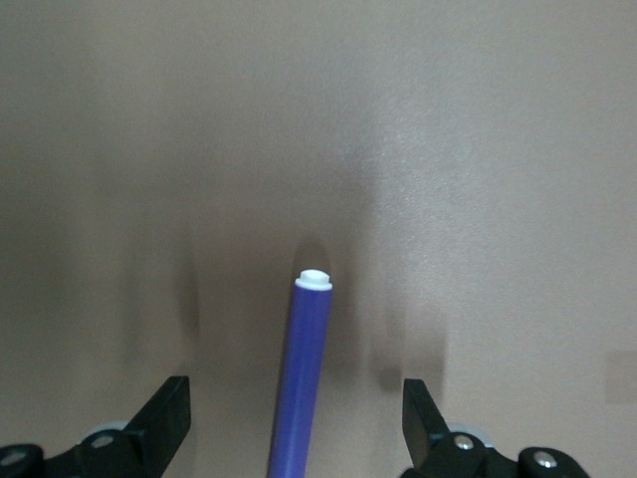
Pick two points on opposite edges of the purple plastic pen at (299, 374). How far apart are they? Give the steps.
Real size ≈ 1.5 cm
Opposite edges: (282, 372), (319, 377)
Size in the image = √((319 - 282)² + (377 - 372)²) = 37 px
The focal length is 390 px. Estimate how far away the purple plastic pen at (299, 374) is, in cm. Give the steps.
Depth = focal length × real size / size in the image = 390 × 1.5 / 37 = 15.8 cm
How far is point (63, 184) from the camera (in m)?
0.16
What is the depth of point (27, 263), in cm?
16.1
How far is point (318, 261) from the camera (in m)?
0.16
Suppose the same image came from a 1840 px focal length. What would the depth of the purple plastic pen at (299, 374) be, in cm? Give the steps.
Depth = focal length × real size / size in the image = 1840 × 1.5 / 37 = 74.6 cm
